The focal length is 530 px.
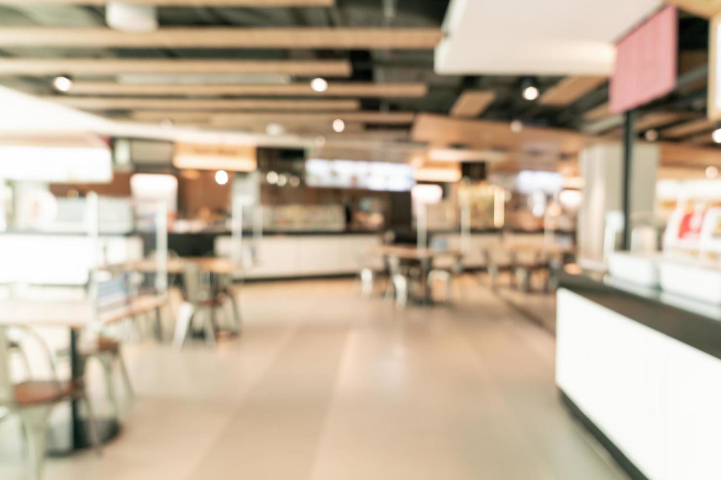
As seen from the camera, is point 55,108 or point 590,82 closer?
point 590,82

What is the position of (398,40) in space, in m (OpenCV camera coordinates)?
(0.37, -1.94, 5.16)

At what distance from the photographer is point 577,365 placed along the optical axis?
3.93 metres

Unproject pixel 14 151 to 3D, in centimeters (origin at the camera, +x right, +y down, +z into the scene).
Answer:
(-772, -199, 1223)

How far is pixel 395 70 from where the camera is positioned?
6.95m

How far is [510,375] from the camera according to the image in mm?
5102

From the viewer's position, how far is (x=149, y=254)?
32.6 feet

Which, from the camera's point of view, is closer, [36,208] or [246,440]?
[246,440]

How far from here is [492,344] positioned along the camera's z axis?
6308 mm

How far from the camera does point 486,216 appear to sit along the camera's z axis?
15.8 metres

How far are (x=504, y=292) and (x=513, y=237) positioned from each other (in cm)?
364

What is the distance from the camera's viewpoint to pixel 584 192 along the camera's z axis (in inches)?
454

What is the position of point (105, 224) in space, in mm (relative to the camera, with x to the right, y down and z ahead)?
(-4461, -278, 9550)

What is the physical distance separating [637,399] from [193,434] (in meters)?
2.90

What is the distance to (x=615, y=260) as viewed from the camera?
382cm

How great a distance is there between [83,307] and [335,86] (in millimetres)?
4496

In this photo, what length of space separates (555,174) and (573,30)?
41.7 ft

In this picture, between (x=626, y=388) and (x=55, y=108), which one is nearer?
(x=626, y=388)

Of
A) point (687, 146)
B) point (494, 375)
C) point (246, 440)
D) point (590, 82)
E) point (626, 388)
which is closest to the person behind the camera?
point (626, 388)

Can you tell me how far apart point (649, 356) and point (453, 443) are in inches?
56.3

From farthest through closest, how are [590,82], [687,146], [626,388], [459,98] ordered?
[687,146], [459,98], [590,82], [626,388]

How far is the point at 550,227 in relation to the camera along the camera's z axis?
1350cm

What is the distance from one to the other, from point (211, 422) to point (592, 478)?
8.62ft
